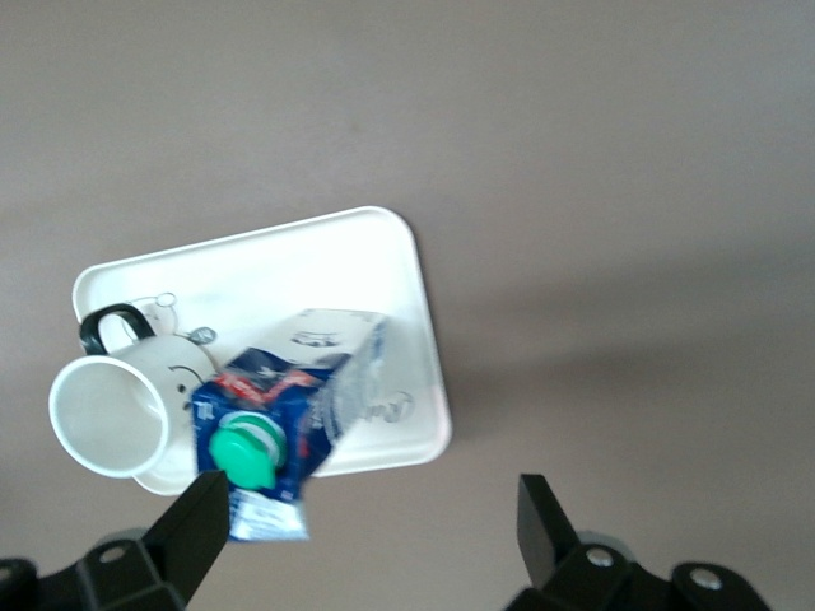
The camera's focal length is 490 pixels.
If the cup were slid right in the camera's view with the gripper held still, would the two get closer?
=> yes
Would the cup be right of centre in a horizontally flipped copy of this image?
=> yes
